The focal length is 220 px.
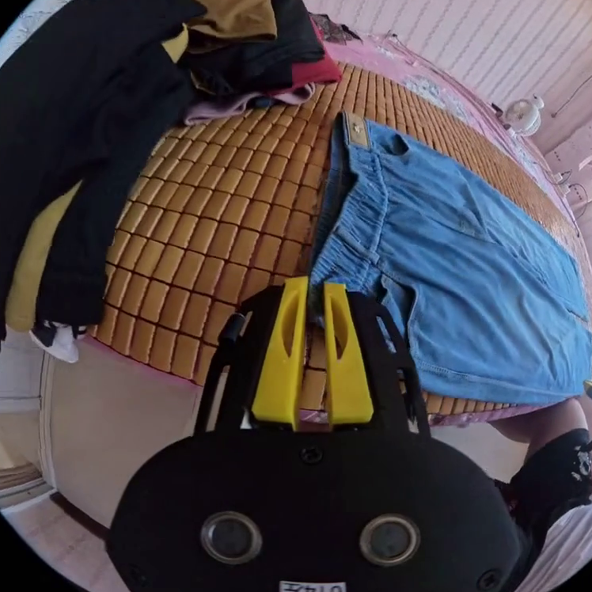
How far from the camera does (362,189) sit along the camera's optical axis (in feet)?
0.955

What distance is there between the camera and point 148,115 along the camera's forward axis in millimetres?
152

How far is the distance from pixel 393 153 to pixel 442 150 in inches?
9.47

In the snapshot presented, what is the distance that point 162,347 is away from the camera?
0.224m

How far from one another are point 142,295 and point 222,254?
11.0 cm

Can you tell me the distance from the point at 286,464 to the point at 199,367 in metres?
0.208

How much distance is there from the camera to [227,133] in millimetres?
311

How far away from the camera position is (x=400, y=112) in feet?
1.425

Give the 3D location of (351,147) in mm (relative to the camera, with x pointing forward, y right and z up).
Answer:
(320, 90, 253)

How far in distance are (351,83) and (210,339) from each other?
28.76 inches

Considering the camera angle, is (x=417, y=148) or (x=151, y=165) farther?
(x=417, y=148)

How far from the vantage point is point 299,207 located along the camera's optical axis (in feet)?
0.946

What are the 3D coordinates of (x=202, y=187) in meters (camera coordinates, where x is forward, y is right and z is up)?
(0.279, -0.136, 0.149)

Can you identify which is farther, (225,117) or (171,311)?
(225,117)

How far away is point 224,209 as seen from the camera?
0.898 ft

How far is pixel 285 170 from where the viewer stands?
11.98 inches

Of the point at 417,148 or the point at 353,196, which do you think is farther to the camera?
the point at 417,148

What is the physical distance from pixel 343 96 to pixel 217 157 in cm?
38.8

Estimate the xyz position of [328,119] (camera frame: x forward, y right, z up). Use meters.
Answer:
(0.365, 0.059, 0.362)

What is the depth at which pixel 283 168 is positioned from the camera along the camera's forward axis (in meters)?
0.304
